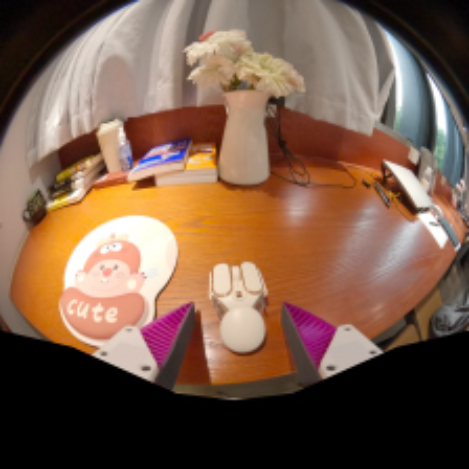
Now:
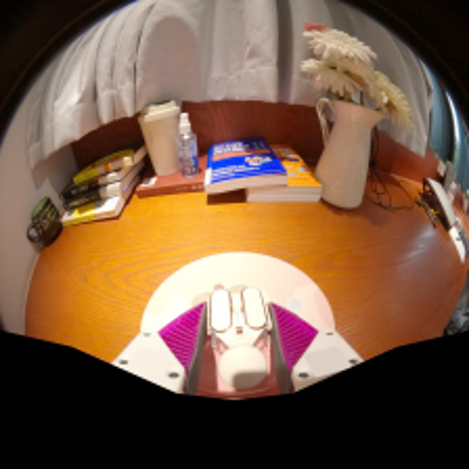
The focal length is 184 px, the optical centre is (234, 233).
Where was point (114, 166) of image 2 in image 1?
[80, 167]
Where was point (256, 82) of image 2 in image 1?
[161, 97]
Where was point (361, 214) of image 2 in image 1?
[260, 189]
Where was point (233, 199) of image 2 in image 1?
[150, 185]
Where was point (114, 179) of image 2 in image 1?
[80, 176]
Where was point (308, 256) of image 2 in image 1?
[183, 217]
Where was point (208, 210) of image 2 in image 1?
[131, 193]
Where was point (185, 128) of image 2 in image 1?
[121, 138]
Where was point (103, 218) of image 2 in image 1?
[71, 203]
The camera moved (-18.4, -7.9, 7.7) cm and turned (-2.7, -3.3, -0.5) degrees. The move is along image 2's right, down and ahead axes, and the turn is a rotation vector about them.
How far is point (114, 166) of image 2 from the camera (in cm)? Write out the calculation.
Match in image 1: (80, 167)
Lens distortion: too large to triangulate
Depth by eye ≈ 30.8 cm
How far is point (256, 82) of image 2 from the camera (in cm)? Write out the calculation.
Match in image 1: (161, 97)
Lens distortion: too large to triangulate
Depth by eye ≈ 22.3 cm
